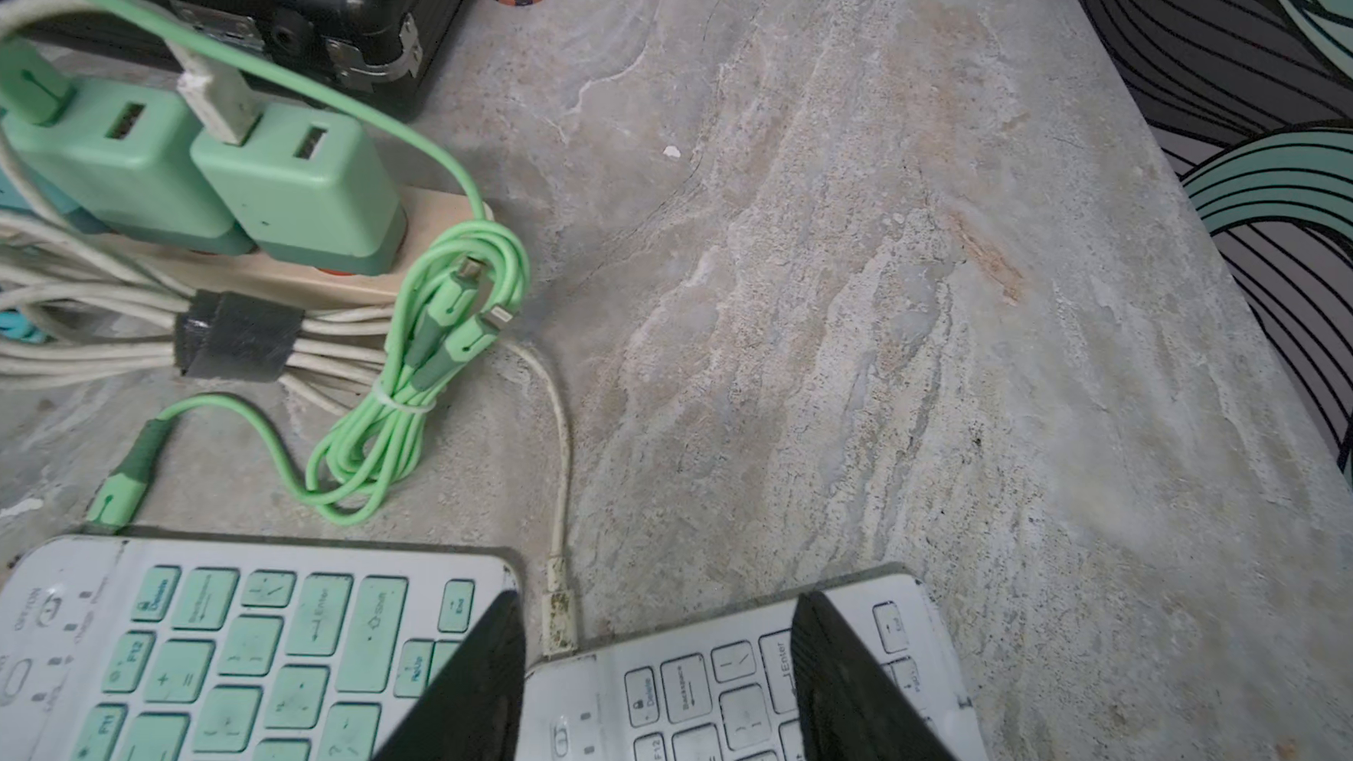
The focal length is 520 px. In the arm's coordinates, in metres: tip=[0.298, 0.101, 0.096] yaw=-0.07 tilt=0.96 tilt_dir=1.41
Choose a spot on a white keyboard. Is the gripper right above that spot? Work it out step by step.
White keyboard: at (667, 711)
Spot straight below the gripper: (619, 624)
Error right in the image ≈ 0.017 m
Error up in the image ≈ -0.023 m
Image right, in the arm's axes = (cos(yaw), sin(yaw)) = (cos(-0.07), sin(-0.07)) = (0.998, -0.070)
Image up, in the arm's axes = (-sin(yaw), cos(yaw)) = (0.070, 0.998)
Move = error right × image right + error up × image up = 0.017 × (0.998, -0.070) + (-0.023) × (0.070, 0.998) = (0.015, -0.024) m
New position = tip + move = (0.298, 0.101) + (0.015, -0.024) = (0.313, 0.077) m
Length of the move = √(0.015² + (-0.024)²) = 0.028 m
Lined up (within 0.02 m)? 0.028 ≥ 0.02, so no
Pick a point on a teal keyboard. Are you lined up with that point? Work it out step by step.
Teal keyboard: at (177, 667)
Spot straight below the gripper: (619, 624)
Error right in the image ≈ -0.129 m
Error up in the image ≈ -0.012 m
Image right, in the arm's axes = (cos(yaw), sin(yaw)) = (cos(-0.07), sin(-0.07)) = (0.998, -0.070)
Image up, in the arm's axes = (-sin(yaw), cos(yaw)) = (0.070, 0.998)
Move = error right × image right + error up × image up = -0.129 × (0.998, -0.070) + (-0.012) × (0.070, 0.998) = (-0.130, -0.003) m
New position = tip + move = (0.298, 0.101) + (-0.130, -0.003) = (0.168, 0.098) m
Length of the move = √((-0.130)² + (-0.003)²) = 0.130 m
Lined up (within 0.02 m)? 0.130 ≥ 0.02, so no
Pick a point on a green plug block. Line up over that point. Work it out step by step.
Green plug block: at (305, 185)
Spot straight below the gripper: (619, 624)
Error right in the image ≈ -0.100 m
Error up in the image ≈ 0.102 m
Image right, in the arm's axes = (cos(yaw), sin(yaw)) = (cos(-0.07), sin(-0.07)) = (0.998, -0.070)
Image up, in the arm's axes = (-sin(yaw), cos(yaw)) = (0.070, 0.998)
Move = error right × image right + error up × image up = -0.100 × (0.998, -0.070) + 0.102 × (0.070, 0.998) = (-0.093, 0.109) m
New position = tip + move = (0.298, 0.101) + (-0.093, 0.109) = (0.205, 0.210) m
Length of the move = √((-0.093)² + 0.109²) = 0.143 m
Already lined up (within 0.02 m)? 0.143 ≥ 0.02, so no
